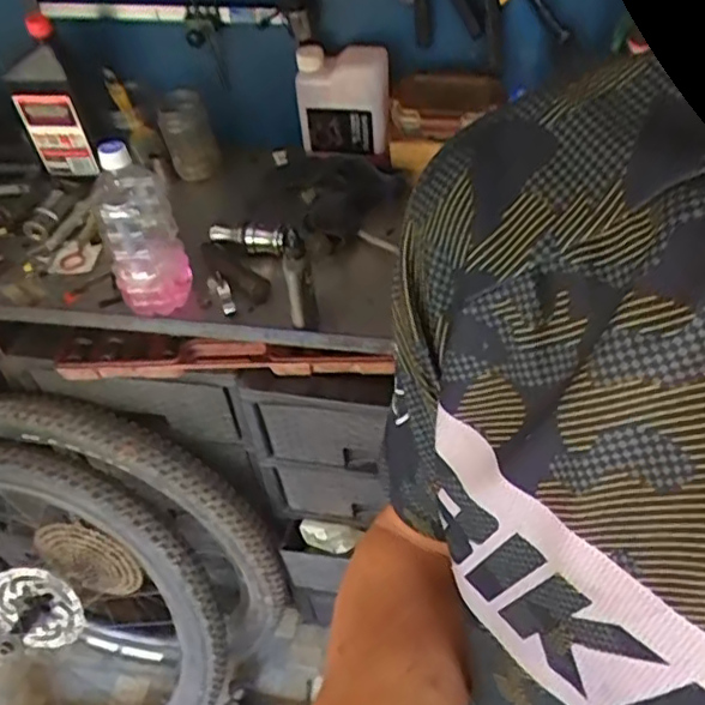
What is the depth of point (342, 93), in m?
0.96
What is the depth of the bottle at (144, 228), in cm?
83.4
